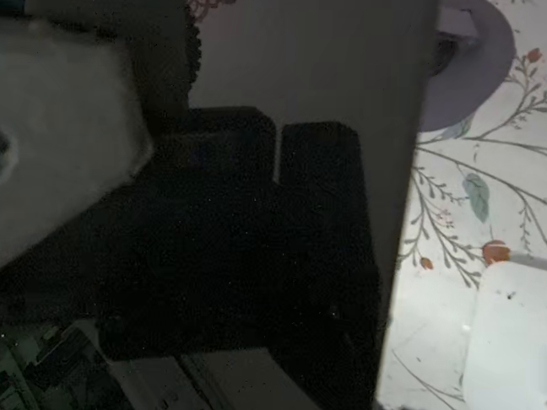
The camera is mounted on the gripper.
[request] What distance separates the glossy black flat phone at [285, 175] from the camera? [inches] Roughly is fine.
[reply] 3
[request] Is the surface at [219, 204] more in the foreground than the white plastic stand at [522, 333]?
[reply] Yes
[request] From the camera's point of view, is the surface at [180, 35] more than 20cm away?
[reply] No
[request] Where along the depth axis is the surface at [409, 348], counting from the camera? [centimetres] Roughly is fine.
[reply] 31
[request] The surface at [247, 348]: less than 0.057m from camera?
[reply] No
